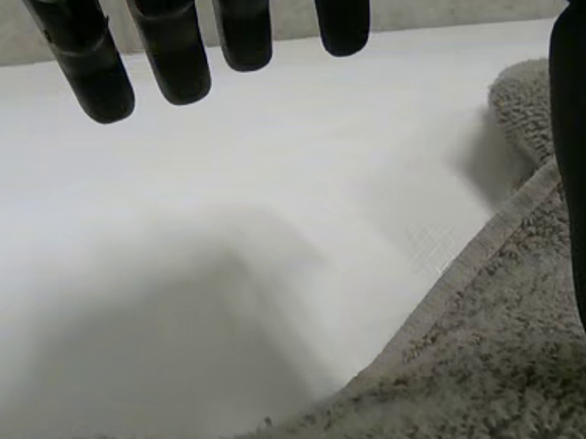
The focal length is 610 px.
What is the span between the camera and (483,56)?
2.136 feet

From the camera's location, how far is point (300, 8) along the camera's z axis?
709 millimetres

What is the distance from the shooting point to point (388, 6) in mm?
752

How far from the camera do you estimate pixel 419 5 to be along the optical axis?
0.768 metres

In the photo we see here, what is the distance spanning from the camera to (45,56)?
0.628 m

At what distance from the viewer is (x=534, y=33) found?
29.80 inches

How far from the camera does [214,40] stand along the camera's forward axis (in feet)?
2.234

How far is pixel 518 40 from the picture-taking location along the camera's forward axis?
0.710 metres

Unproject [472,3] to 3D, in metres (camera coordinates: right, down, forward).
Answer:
(0.238, -0.285, 0.796)

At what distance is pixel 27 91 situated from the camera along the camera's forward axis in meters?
0.512
